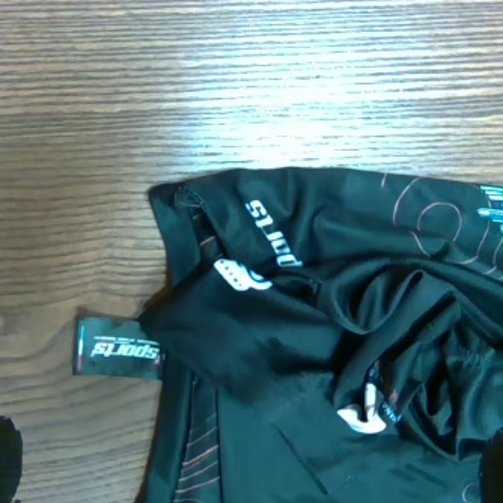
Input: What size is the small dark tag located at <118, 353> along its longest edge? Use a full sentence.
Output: In real life, the small dark tag located at <118, 353> is about 4.1 centimeters long.
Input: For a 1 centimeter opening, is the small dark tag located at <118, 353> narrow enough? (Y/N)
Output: N
